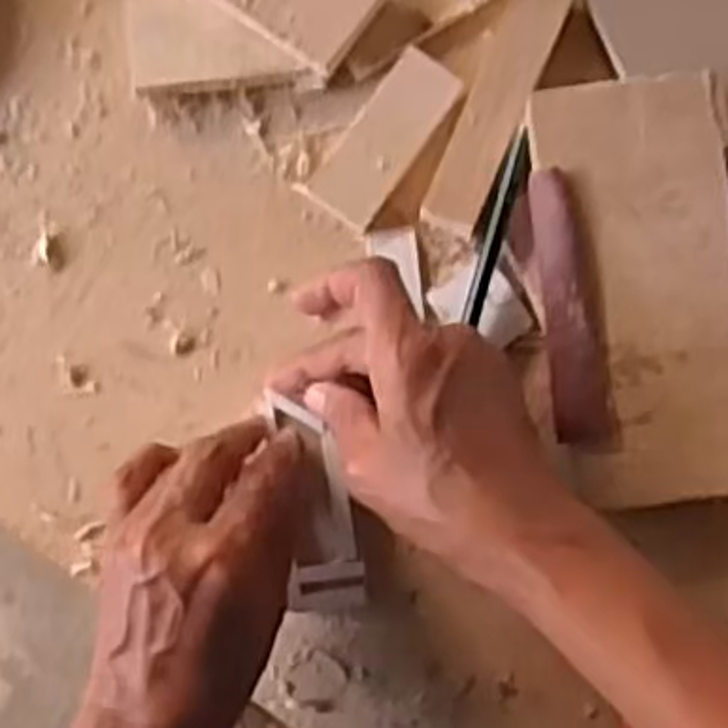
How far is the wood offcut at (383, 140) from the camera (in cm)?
45.8
